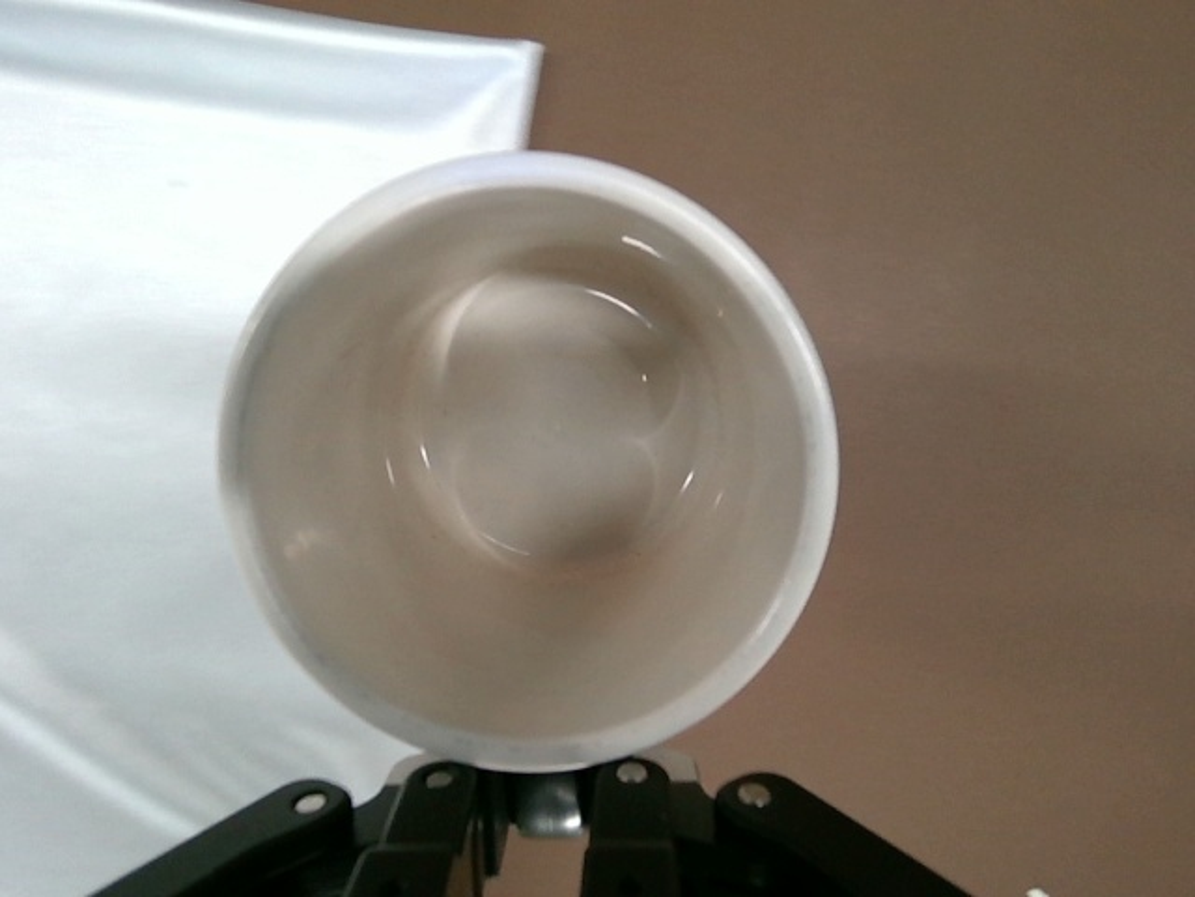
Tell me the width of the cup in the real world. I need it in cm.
10.7 cm
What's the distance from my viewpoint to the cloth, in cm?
32.7 cm
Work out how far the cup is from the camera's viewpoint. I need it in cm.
19.8 cm
